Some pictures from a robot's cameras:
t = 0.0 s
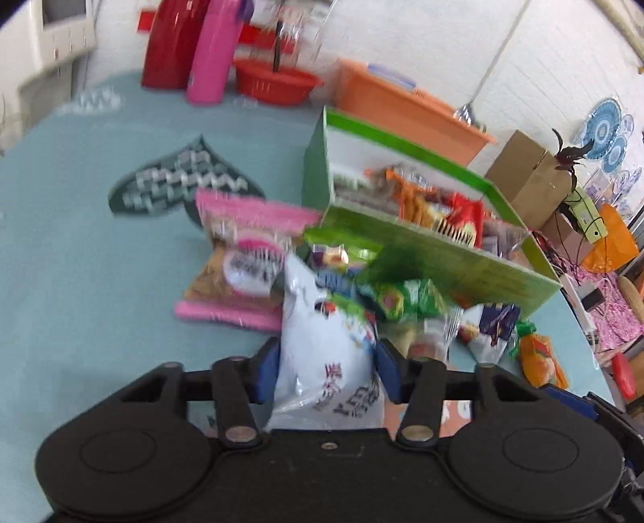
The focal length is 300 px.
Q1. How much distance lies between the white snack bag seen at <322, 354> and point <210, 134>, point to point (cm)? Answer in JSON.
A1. {"result_cm": 31.6}

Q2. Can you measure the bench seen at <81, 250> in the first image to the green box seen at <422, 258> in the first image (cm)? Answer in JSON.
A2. {"result_cm": 25.1}

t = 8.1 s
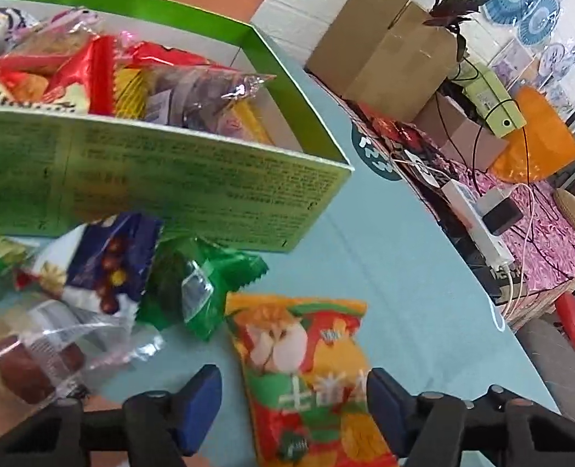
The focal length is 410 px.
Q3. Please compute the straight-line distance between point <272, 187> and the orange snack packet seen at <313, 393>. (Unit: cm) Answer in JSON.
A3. {"result_cm": 9.7}

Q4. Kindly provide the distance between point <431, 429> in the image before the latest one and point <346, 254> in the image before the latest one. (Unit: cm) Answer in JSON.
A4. {"result_cm": 12.4}

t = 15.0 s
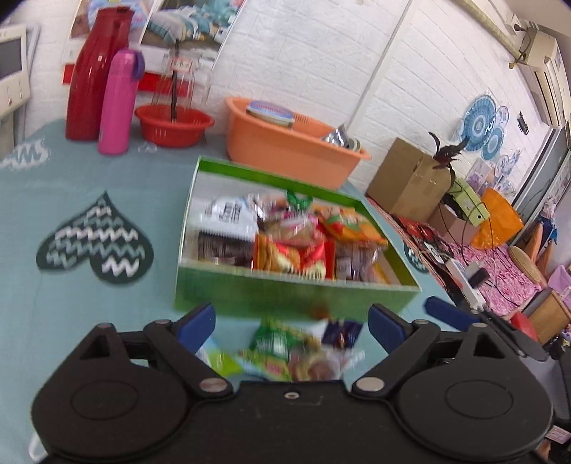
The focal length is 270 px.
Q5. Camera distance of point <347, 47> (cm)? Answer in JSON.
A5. {"result_cm": 57.1}

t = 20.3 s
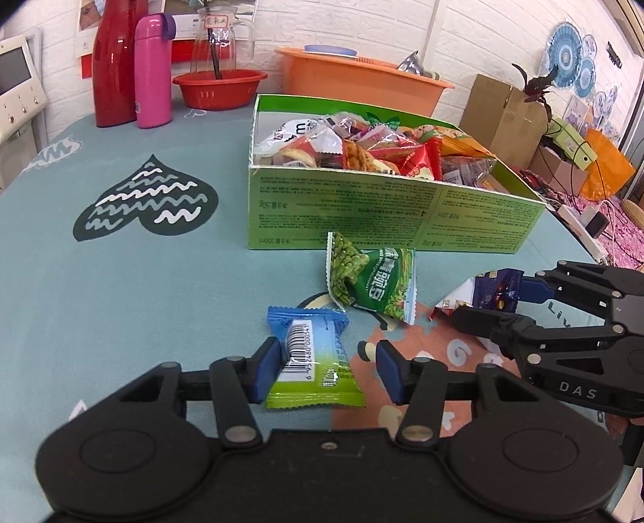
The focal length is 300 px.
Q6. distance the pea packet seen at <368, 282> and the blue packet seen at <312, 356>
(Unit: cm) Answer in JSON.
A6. {"result_cm": 6.5}

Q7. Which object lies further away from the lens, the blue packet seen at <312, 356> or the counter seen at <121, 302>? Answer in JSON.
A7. {"result": "counter"}

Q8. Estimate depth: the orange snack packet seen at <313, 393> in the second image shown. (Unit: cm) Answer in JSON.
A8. {"result_cm": 15.4}

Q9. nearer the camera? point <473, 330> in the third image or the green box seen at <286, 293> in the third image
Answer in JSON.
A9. {"result": "point <473, 330> in the third image"}

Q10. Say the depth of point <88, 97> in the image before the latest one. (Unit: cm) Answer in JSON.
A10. {"result_cm": 33.7}

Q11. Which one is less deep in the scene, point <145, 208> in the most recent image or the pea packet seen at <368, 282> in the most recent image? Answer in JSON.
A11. {"result": "pea packet seen at <368, 282> in the most recent image"}

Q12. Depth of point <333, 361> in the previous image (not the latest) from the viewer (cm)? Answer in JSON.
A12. {"result_cm": 21.0}

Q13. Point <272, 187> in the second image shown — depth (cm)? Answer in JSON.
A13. {"result_cm": 19.6}

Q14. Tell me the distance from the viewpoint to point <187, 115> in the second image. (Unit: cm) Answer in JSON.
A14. {"result_cm": 18.1}

